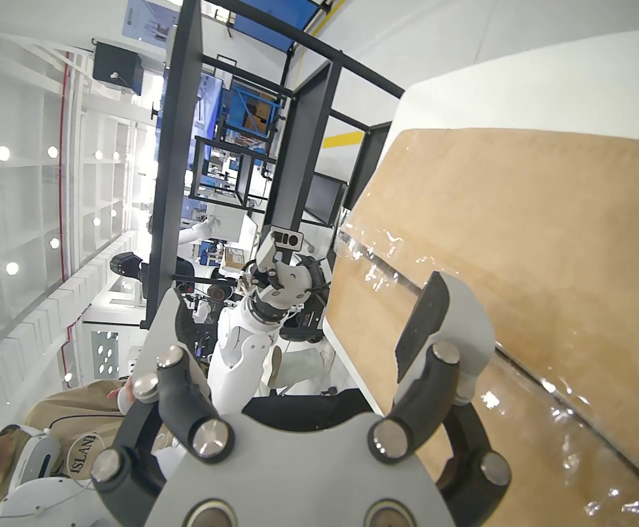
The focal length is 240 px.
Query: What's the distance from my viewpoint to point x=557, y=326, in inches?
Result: 4.4 inches.
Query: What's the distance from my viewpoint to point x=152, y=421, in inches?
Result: 3.0 inches.
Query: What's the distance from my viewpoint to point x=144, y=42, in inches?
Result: 106.4 inches.
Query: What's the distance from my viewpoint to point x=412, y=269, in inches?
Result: 7.9 inches.
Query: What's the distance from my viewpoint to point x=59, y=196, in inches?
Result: 153.0 inches.
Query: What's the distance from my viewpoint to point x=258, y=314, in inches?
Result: 14.2 inches.
